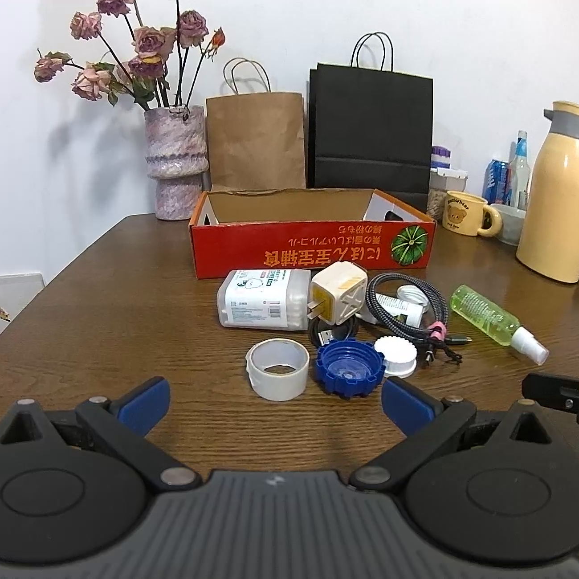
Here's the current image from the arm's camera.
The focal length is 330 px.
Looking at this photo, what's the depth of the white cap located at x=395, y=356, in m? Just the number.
0.257
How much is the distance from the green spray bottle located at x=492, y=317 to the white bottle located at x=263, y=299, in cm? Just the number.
23.3
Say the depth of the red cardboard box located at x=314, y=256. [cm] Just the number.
42.1
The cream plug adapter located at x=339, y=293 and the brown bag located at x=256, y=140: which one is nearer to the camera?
cream plug adapter
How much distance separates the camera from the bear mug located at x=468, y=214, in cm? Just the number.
59.1
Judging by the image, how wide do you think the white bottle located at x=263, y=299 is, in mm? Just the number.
82
